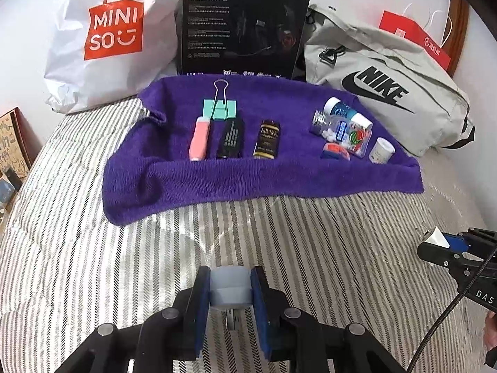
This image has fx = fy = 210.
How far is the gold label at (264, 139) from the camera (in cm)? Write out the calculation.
True size ≈ 2.3 cm
Opposite edges: (257, 137), (278, 143)
Size in the image = √((278 - 257)² + (143 - 137)²) = 22 px
Distance = focal length × true size / size in the image = 210 × 2.3 / 22 = 22.0 cm
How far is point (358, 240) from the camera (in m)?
0.175
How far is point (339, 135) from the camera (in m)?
0.230
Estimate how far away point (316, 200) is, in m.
0.197
